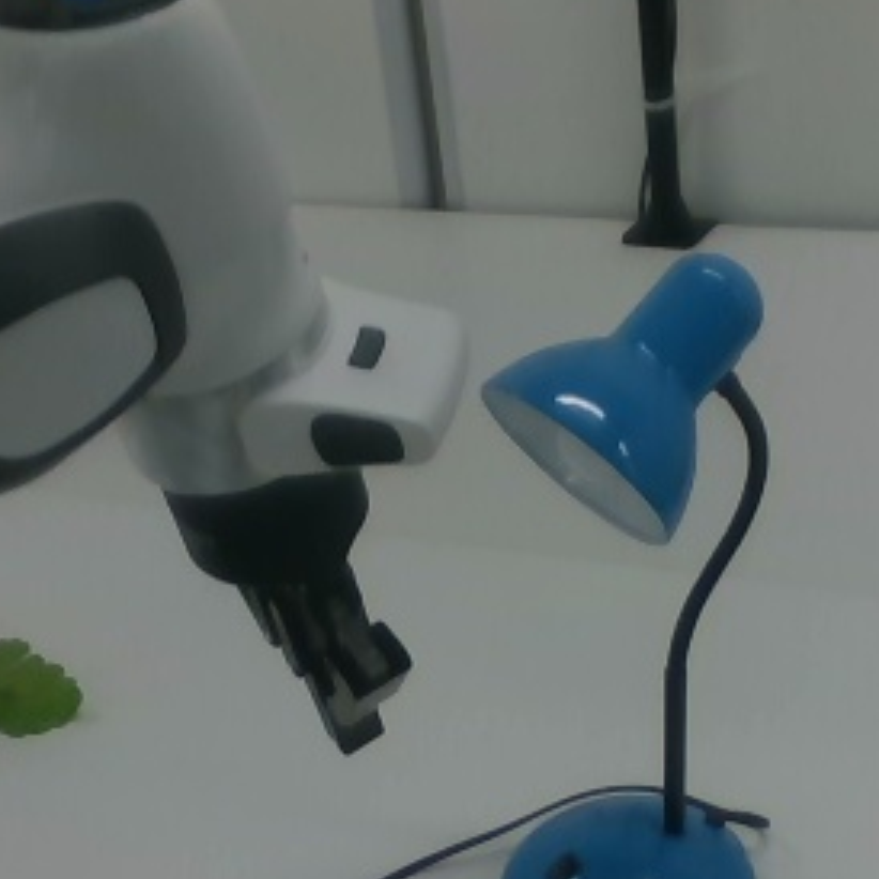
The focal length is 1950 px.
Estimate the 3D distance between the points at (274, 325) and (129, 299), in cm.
7.2
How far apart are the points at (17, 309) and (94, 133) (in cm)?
6.0
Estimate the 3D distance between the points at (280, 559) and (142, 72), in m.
0.204
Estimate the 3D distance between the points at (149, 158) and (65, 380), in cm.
7.3
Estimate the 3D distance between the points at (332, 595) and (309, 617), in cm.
1.2
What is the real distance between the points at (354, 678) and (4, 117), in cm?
25.8
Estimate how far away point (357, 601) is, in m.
0.754
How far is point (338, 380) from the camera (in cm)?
67.3
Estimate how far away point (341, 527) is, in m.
0.737
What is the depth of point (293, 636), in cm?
77.8
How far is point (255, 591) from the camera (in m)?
0.789
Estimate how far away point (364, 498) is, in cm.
75.1
